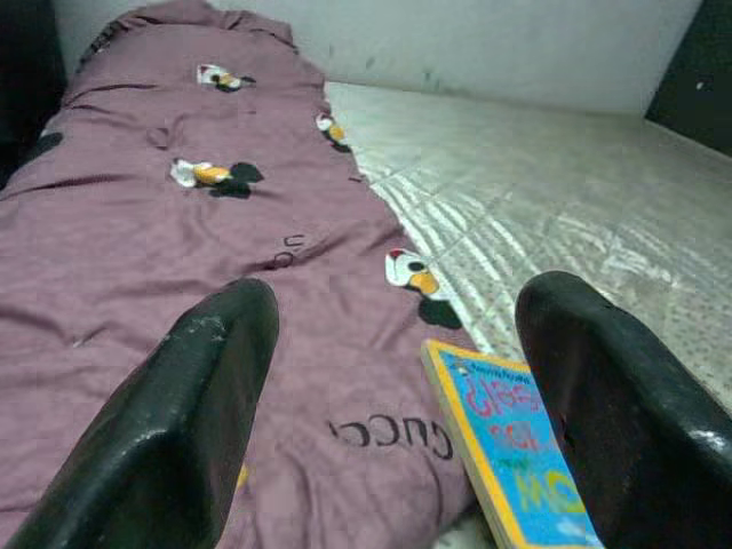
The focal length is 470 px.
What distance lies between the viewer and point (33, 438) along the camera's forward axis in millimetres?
295

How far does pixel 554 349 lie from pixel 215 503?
2.46 inches

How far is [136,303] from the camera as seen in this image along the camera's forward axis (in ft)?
1.342

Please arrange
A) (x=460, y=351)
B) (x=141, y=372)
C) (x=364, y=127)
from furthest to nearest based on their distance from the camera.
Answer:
(x=364, y=127)
(x=460, y=351)
(x=141, y=372)

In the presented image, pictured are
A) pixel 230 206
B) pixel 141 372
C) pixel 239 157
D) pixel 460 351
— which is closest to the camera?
pixel 141 372

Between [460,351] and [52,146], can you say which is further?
[52,146]

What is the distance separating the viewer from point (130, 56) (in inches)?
36.04

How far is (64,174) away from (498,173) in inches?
28.04

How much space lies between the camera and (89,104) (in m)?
0.765

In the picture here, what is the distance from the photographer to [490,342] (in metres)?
0.484

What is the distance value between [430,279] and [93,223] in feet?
1.236

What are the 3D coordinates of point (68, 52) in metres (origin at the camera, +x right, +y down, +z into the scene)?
(-0.708, -0.521, 1.101)

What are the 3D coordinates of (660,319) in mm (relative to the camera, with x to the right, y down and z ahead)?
(361, 58, 574)

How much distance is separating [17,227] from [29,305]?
6.16 inches

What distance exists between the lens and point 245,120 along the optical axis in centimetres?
81.8

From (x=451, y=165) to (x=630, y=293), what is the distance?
0.412 meters

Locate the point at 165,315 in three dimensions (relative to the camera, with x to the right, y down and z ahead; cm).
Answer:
(-17.5, 3.7, 40.4)

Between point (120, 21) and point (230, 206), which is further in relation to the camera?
point (120, 21)

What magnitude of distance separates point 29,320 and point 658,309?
67.9cm

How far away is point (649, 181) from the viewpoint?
1.050 meters

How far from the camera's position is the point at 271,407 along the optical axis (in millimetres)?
302

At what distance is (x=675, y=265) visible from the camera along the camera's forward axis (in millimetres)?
710

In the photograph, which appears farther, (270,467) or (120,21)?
(120,21)
